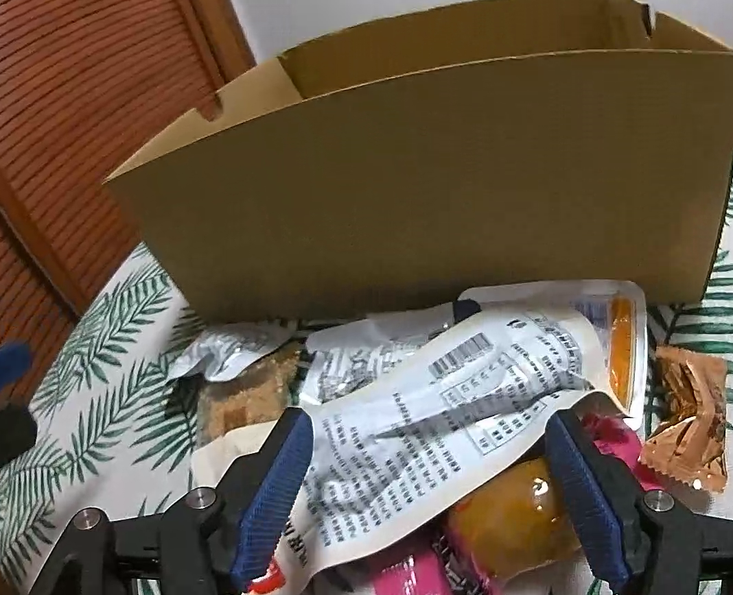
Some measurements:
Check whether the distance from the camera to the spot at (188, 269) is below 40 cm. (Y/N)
Y
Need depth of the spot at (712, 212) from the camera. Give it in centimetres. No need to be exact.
12 cm or so.
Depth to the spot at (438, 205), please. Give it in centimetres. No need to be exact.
Its depth is about 16 cm.
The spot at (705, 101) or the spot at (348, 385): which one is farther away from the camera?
The spot at (348, 385) is more distant.
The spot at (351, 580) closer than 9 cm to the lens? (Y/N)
N
